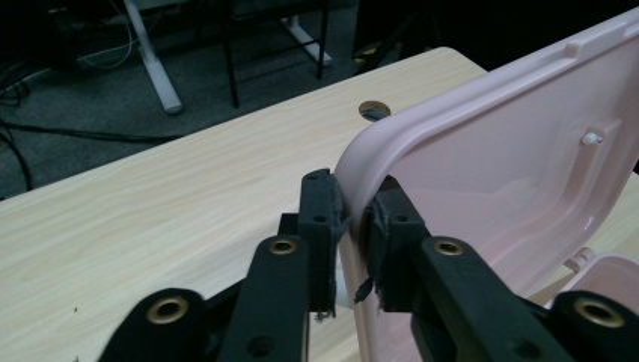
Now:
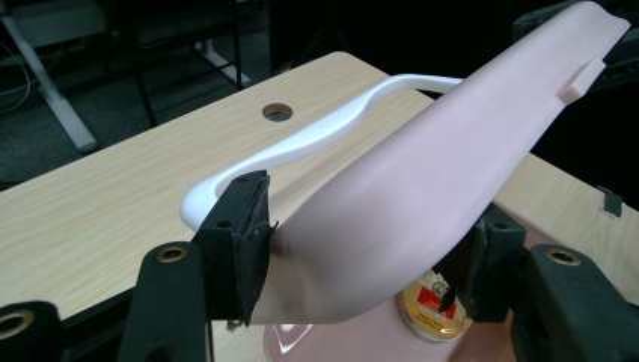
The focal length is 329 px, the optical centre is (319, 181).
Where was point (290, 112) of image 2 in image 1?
[387, 111]
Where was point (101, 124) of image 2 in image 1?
[187, 88]
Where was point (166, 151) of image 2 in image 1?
[261, 140]
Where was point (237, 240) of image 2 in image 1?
on the gripper
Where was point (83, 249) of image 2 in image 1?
[180, 232]
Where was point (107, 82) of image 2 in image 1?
[196, 47]
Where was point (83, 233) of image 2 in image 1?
[181, 215]
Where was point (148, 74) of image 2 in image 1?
[233, 43]
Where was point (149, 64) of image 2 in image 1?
[236, 32]
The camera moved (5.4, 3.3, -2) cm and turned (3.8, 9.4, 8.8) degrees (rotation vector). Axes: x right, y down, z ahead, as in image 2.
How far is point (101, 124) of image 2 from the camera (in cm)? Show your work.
Match in image 1: (187, 88)
Lens distortion: small
Without the rotation = (187, 88) rotated by (-3.8, -9.4, -8.8) degrees = (110, 131)
Disparity in x = 110 − 101 = 9 px, too small to triangulate
Estimated depth ≈ 138.6 cm
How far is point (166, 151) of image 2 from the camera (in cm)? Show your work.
Match in image 1: (261, 140)
Lens distortion: small
Without the rotation = (261, 140) rotated by (-3.8, -9.4, -8.8) degrees = (200, 175)
Disparity in x = 200 − 166 = 34 px
Pixels from centre = 200 − 319 = -119 px
Depth = (focal length × move right − pixels from centre × move ahead) ÷ disparity = (329 × 5.4 − (-119) × (-2)) ÷ 34 = (1776.6 − 238) ÷ 34 = 1538.6 ÷ 34 = 45.3 cm
